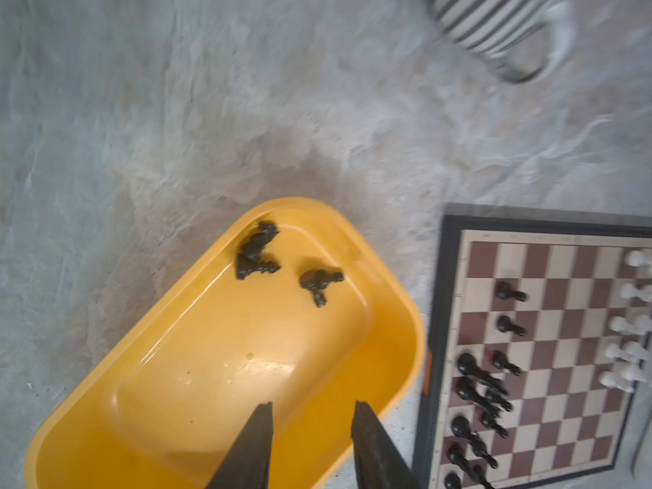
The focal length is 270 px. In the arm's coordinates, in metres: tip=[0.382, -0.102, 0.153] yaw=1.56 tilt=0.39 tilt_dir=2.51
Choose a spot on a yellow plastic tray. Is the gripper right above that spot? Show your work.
Yellow plastic tray: pixel (233, 345)
Going straight down, the gripper lands at: (271, 298)
Gap right in the image ≈ -0.032 m
Gap up in the image ≈ -0.036 m
Image right, in the arm's axes = (cos(yaw), sin(yaw)) = (cos(1.56), sin(1.56)) = (0.011, 1.000)
Image up, in the arm's axes = (-sin(yaw), cos(yaw)) = (-1.000, 0.011)
Move = gap right × image right + gap up × image up = -0.032 × (0.011, 1.000) + (-0.036) × (-1.000, 0.011) = (0.036, -0.032) m
Target = tip + move = (0.382, -0.102) + (0.036, -0.032) = (0.418, -0.134) m
Distance to move = √(0.036² + (-0.032)²) = 0.048 m
Lined up (within 0.02 m)? 0.048 ≥ 0.02, so no
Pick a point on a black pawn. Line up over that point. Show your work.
Black pawn: pixel (505, 324)
Going straight down, the gripper lands at: (271, 298)
Gap right in the image ≈ 0.225 m
Gap up in the image ≈ -0.036 m
Image right, in the arm's axes = (cos(yaw), sin(yaw)) = (cos(1.56), sin(1.56)) = (0.011, 1.000)
Image up, in the arm's axes = (-sin(yaw), cos(yaw)) = (-1.000, 0.011)
Move = gap right × image right + gap up × image up = 0.225 × (0.011, 1.000) + (-0.036) × (-1.000, 0.011) = (0.038, 0.225) m
Target = tip + move = (0.382, -0.102) + (0.038, 0.225) = (0.420, 0.123) m
Distance to move = √(0.038² + 0.225²) = 0.228 m
Lined up to begin with (within 0.02 m)? 0.228 ≥ 0.02, so no
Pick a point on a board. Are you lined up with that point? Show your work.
Board: pixel (562, 260)
Going straight down, the gripper lands at: (271, 298)
Gap right in the image ≈ 0.290 m
Gap up in the image ≈ 0.022 m
Image right, in the arm's axes = (cos(yaw), sin(yaw)) = (cos(1.56), sin(1.56)) = (0.011, 1.000)
Image up, in the arm's axes = (-sin(yaw), cos(yaw)) = (-1.000, 0.011)
Move = gap right × image right + gap up × image up = 0.290 × (0.011, 1.000) + 0.022 × (-1.000, 0.011) = (-0.019, 0.290) m
Target = tip + move = (0.382, -0.102) + (-0.019, 0.290) = (0.363, 0.188) m
Distance to move = √((-0.019)² + 0.290²) = 0.291 m
Lined up (within 0.02 m)? 0.291 ≥ 0.02, so no
